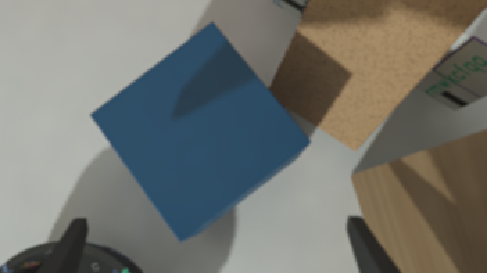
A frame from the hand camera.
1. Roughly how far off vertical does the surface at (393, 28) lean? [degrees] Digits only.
28
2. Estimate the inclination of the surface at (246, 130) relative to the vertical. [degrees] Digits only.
90
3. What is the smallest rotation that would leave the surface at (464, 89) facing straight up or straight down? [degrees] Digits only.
90
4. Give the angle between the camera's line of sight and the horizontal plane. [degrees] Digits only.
81
